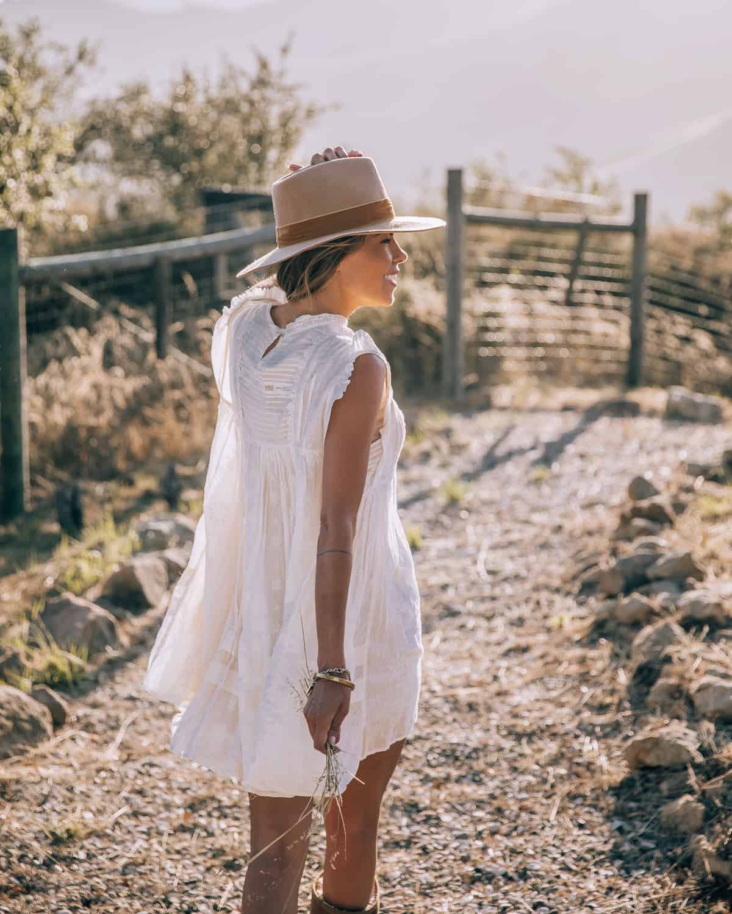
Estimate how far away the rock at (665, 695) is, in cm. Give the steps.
Edges: (645, 703), (689, 704)
Actual size ≈ 14.5 cm
Size in the image = √((689 - 645)² + (704 - 703)²) = 44 px
Focal length ≈ 1010 px
Depth = focal length · actual size / size in the image = 1010 · 14.5 / 44 = 332.8 cm
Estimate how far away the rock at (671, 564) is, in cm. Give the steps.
Edges: (646, 573), (703, 573)
Actual size ≈ 23.5 cm
Size in the image = 703 - 646 = 57 px
Depth = focal length · actual size / size in the image = 1010 · 23.5 / 57 = 416.4 cm
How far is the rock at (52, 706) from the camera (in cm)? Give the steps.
Edges: (35, 684), (64, 724)
Actual size ≈ 17.2 cm
Size in the image = √((64 - 35)² + (724 - 684)²) = 49 px
Depth = focal length · actual size / size in the image = 1010 · 17.2 / 49 = 354.5 cm
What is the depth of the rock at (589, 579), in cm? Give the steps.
Edges: (590, 568), (590, 593)
Actual size ≈ 11.4 cm
Size in the image = 593 - 568 = 25 px
Depth = focal length · actual size / size in the image = 1010 · 11.4 / 25 = 460.6 cm
